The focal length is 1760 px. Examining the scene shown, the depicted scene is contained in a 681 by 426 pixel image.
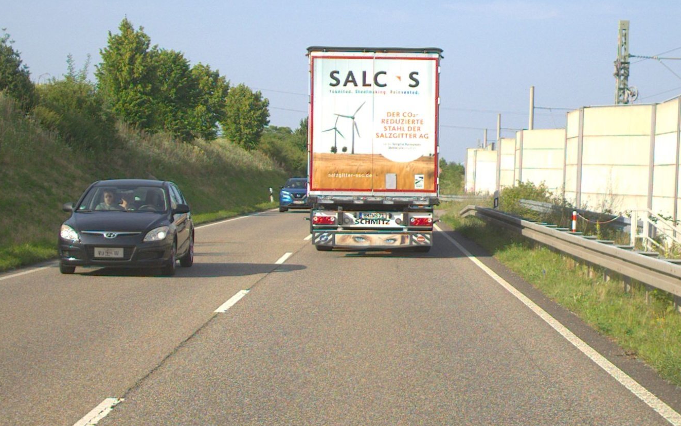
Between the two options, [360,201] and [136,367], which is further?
[360,201]

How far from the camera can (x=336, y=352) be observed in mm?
15214

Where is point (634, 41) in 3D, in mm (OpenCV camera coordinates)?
(10932, -6317, 65143)

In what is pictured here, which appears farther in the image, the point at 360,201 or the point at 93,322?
the point at 360,201

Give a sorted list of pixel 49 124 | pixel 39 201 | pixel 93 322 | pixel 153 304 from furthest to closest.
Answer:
pixel 49 124, pixel 39 201, pixel 153 304, pixel 93 322

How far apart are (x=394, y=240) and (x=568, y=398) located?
20905 millimetres

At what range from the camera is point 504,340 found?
16.7 meters

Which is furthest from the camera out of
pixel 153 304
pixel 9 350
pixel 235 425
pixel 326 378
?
pixel 153 304

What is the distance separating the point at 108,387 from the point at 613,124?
165 feet

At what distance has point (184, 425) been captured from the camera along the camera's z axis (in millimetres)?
10718

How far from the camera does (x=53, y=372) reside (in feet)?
43.9

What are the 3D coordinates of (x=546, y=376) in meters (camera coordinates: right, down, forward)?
(1.60, 1.26, 13.64)

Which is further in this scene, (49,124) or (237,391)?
(49,124)

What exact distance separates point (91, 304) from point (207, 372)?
6698mm

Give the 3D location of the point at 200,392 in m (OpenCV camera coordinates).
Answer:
(-0.97, 1.24, 12.26)

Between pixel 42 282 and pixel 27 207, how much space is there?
21009 millimetres

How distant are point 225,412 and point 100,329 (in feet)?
19.2

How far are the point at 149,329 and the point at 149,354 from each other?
241 centimetres

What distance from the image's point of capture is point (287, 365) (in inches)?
558

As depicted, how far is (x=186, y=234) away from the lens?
2776 centimetres

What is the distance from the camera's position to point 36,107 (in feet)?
214

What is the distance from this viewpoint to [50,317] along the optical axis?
18.1 meters

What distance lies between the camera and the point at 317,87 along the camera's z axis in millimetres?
32935
